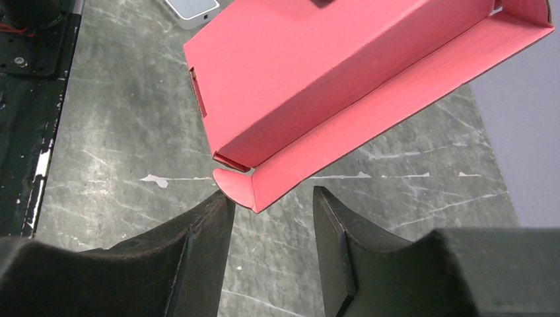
Estimate how much forward motion is left before the fingertips draw level with the cardboard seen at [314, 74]. Report lengths in centimeters. Format: JSON
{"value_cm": 1.3}
Quick one: lateral offset from the jaws to the cardboard, in centimeters? Format: JSON Positive means right.
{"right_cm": 1.7}
